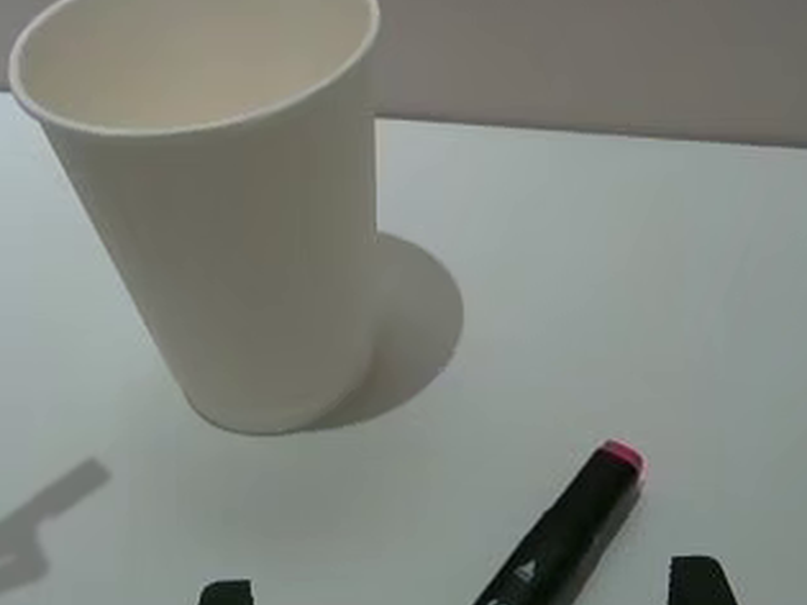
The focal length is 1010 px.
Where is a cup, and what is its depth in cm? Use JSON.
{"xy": [195, 85], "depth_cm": 29.0}
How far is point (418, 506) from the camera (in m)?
0.282
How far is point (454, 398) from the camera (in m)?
0.308
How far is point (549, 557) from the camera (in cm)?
24.7
